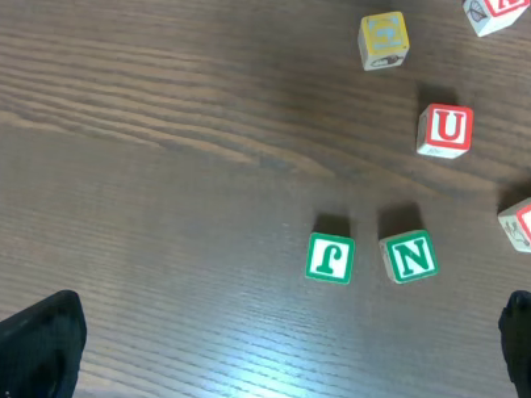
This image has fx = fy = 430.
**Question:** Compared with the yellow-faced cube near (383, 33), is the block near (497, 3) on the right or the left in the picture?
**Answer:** Right

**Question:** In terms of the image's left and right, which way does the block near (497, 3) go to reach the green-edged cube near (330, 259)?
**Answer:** Left

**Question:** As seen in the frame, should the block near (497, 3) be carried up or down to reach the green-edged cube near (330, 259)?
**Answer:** Down

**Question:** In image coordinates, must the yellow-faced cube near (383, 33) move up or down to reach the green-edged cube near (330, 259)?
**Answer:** Down

